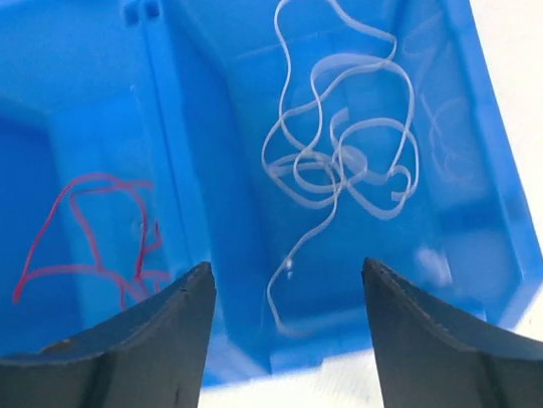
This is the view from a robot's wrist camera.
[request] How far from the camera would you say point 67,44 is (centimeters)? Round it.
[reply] 25cm
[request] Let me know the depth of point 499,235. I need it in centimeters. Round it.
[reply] 17cm
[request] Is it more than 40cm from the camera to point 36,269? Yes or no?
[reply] no
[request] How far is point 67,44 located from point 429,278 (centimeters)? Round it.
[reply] 28cm
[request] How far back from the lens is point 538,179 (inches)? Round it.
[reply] 10in
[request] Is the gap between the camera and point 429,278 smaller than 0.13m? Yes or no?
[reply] no
